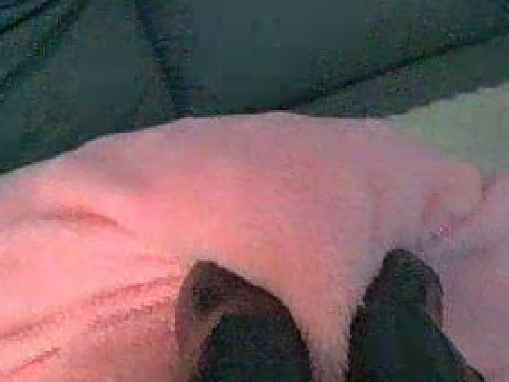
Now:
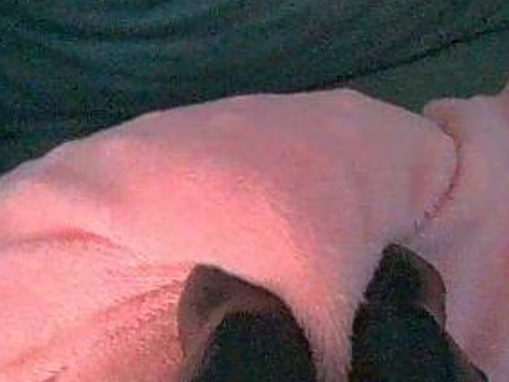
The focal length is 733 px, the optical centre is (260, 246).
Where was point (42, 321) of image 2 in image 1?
moved
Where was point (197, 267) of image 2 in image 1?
moved
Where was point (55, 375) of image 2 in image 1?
moved
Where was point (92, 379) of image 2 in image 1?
moved
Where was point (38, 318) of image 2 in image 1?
moved
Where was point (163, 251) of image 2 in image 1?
moved
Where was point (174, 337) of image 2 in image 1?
moved
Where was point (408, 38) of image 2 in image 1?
hidden
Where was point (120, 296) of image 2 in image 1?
moved
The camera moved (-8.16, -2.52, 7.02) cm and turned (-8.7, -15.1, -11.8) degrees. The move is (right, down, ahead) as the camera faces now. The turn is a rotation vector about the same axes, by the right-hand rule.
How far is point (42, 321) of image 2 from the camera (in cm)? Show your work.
Match in image 1: it moved, so can't triangulate
Estimated depth ~ 11.8 cm
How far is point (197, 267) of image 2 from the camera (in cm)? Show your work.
Match in image 1: it moved, so can't triangulate
Estimated depth ~ 9.9 cm
